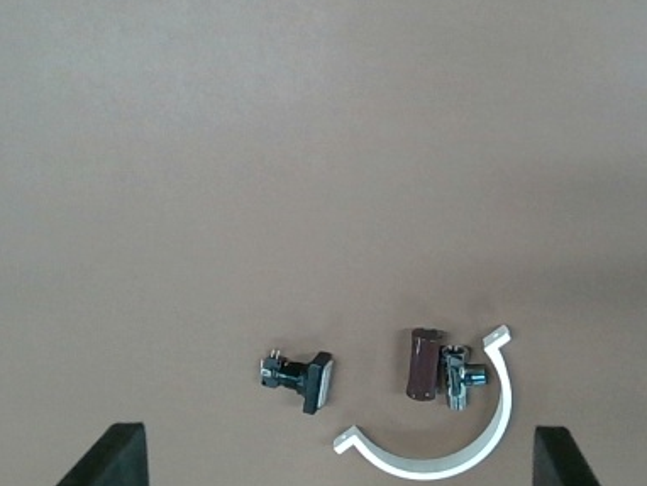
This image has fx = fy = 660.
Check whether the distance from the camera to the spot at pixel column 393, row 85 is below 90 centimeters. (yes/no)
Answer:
Yes
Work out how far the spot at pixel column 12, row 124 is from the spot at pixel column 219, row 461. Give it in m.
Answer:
Taking depth into account, the spot at pixel column 12, row 124 and the spot at pixel column 219, row 461 are 0.375 meters apart.
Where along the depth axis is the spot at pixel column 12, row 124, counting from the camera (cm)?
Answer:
In this image, the depth of the spot at pixel column 12, row 124 is roughly 62.0 centimeters.
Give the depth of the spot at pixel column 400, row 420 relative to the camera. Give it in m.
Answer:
The spot at pixel column 400, row 420 is at a depth of 0.638 meters.
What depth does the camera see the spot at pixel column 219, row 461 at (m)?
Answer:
Measured from the camera, the spot at pixel column 219, row 461 is 0.668 meters away.
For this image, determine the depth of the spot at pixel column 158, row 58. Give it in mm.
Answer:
The spot at pixel column 158, row 58 has a depth from the camera of 592 millimeters.
